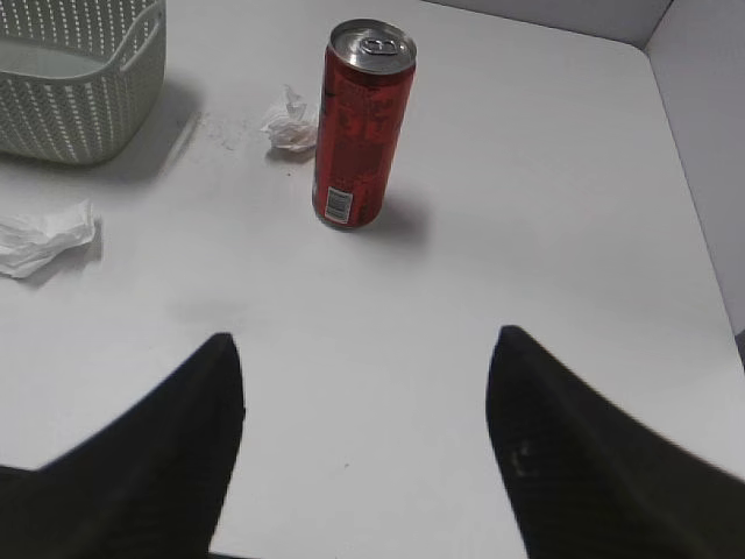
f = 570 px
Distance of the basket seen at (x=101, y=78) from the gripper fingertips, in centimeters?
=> 33.3 centimeters away.
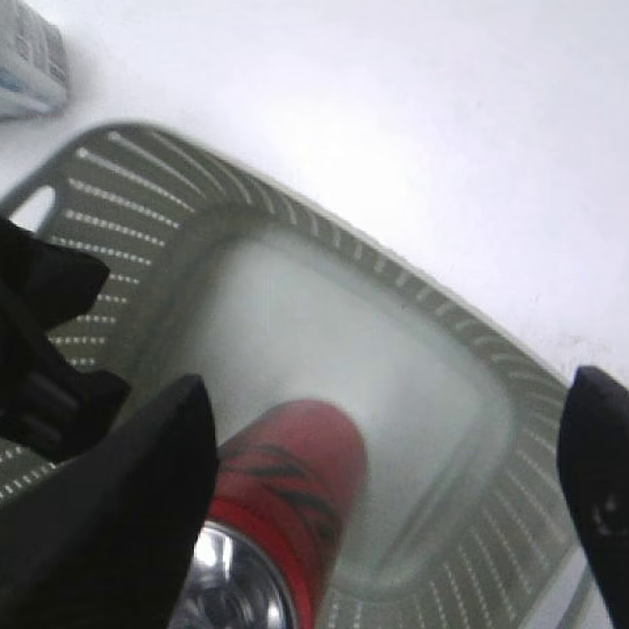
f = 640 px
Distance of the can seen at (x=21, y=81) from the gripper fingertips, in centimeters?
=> 25.8 centimeters away.
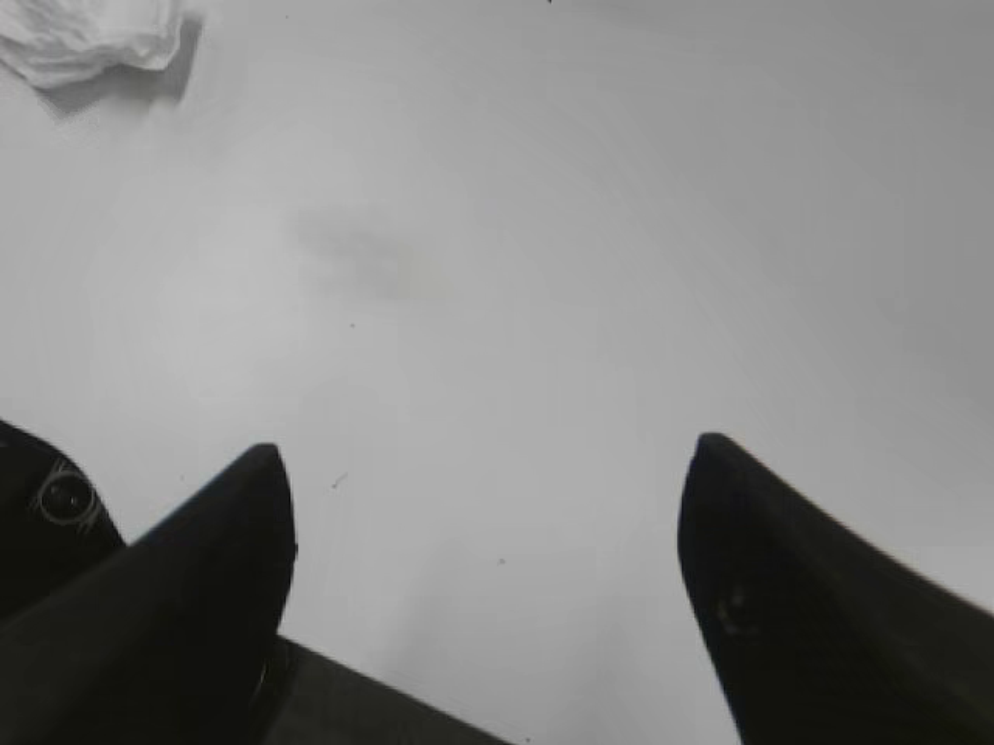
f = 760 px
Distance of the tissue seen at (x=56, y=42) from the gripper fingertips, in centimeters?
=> 25.7 centimeters away.
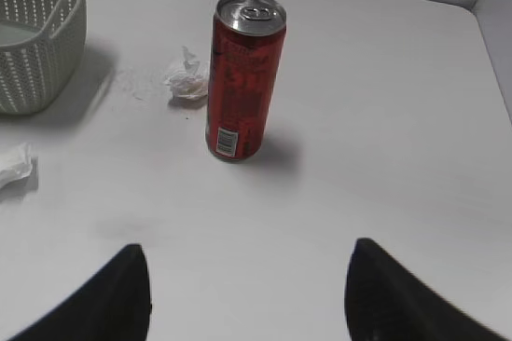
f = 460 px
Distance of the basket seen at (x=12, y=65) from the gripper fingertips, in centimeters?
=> 34.1 centimeters away.
